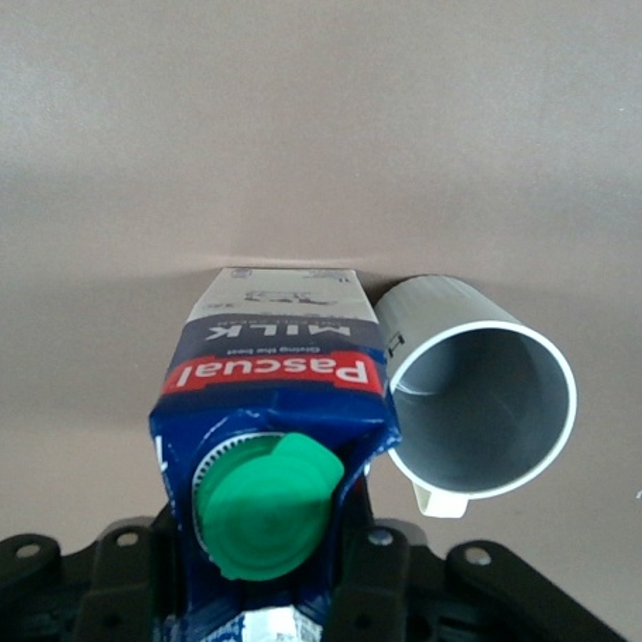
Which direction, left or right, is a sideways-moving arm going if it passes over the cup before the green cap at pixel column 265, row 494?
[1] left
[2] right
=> 1
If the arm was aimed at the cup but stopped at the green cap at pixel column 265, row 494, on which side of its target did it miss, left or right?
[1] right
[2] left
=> 2
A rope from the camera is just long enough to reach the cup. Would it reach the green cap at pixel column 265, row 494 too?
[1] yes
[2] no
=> 1
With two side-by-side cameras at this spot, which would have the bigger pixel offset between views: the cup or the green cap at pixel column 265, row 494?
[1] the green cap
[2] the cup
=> 1
